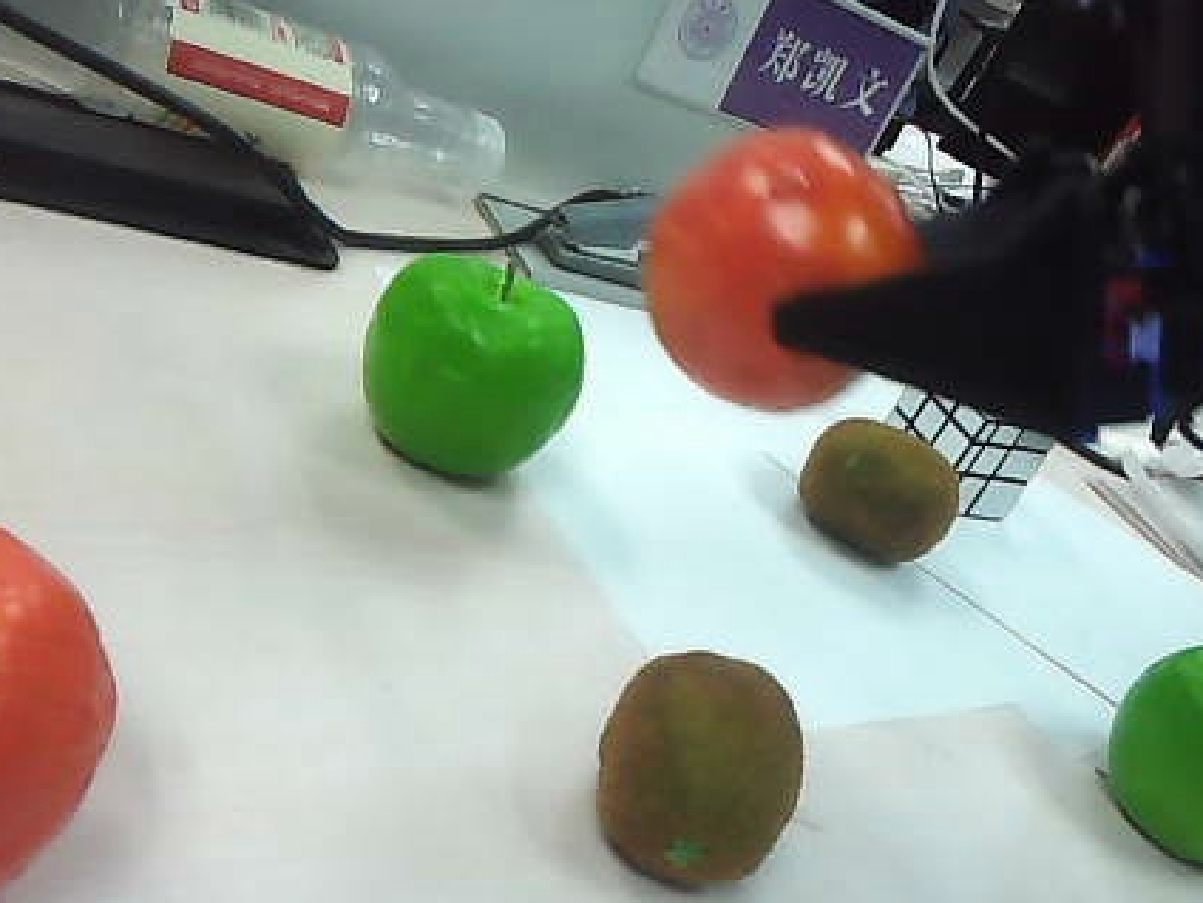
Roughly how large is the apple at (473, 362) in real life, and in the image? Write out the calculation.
Physical size: about 7.8 cm
Edges: (443, 473), (499, 267)
Size in pixels = sqrt((499 - 443)^2 + (473 - 267)^2) = 213 px
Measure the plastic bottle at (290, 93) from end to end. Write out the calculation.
Physical size: about 20.3 cm
Edges: (101, 24), (500, 171)
Size in pixels = sqrt((500 - 101)^2 + (171 - 24)^2) = 425 px
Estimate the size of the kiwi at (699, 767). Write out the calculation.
Physical size: about 6.5 cm
Edges: (699, 651), (699, 884)
Size in pixels = 884 - 651 = 233 px
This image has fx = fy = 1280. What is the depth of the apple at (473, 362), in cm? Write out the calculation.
Depth = focal length * physical size / size in pixels = 1280 * 7.8 / 213 = 46.9 cm
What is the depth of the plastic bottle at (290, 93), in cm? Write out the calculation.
Depth = focal length * physical size / size in pixels = 1280 * 20.3 / 425 = 61.1 cm
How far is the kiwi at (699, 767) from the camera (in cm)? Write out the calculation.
Depth = focal length * physical size / size in pixels = 1280 * 6.5 / 233 = 35.7 cm
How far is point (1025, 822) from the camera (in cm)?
46.8
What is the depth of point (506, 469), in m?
0.480
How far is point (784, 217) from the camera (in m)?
0.335
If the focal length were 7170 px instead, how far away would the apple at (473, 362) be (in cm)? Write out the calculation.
Depth = focal length * physical size / size in pixels = 7170 * 7.8 / 213 = 262.6 cm
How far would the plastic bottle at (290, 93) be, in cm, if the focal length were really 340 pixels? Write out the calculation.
Depth = focal length * physical size / size in pixels = 340 * 20.3 / 425 = 16.2 cm
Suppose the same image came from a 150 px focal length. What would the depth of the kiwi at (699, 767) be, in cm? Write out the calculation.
Depth = focal length * physical size / size in pixels = 150 * 6.5 / 233 = 4.2 cm
